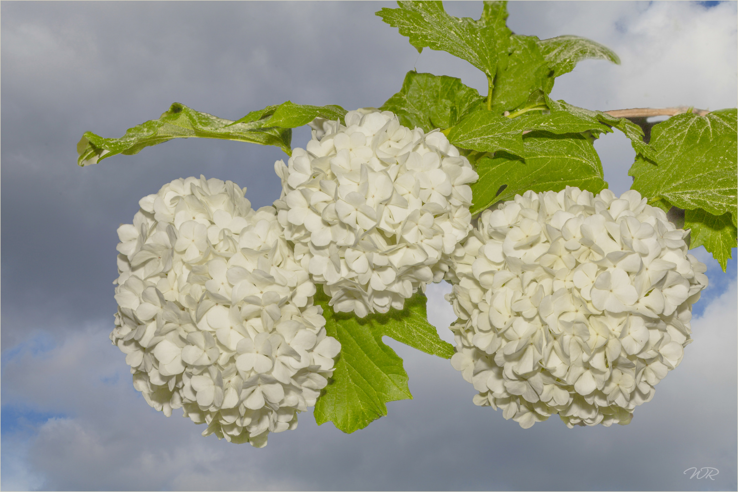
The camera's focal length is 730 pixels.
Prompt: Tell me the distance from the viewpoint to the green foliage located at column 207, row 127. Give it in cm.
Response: 20.1 centimetres

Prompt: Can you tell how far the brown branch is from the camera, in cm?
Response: 24.1 centimetres

